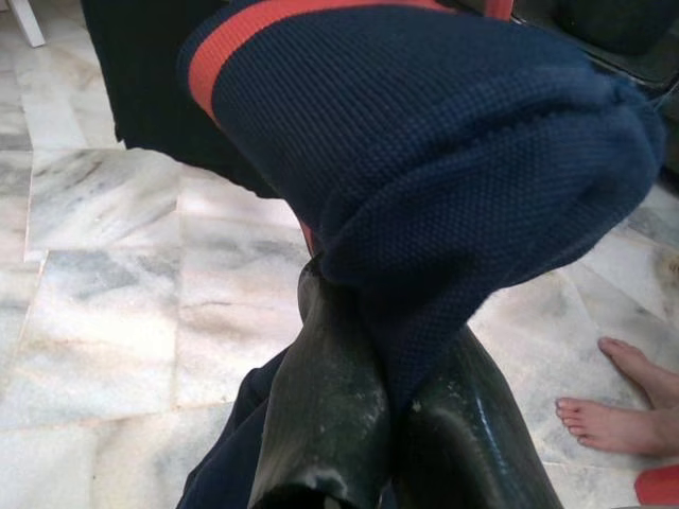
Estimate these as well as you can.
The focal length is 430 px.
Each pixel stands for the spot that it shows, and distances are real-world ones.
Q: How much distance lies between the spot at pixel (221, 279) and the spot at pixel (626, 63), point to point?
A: 0.993 m or so.
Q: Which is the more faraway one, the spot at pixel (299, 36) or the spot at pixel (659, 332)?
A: Probably the spot at pixel (659, 332).
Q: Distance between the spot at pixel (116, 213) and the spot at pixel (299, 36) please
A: Close to 1.017 m.
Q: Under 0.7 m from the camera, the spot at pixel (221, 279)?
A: No
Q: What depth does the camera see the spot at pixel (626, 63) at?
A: Roughly 0.924 m from the viewpoint.
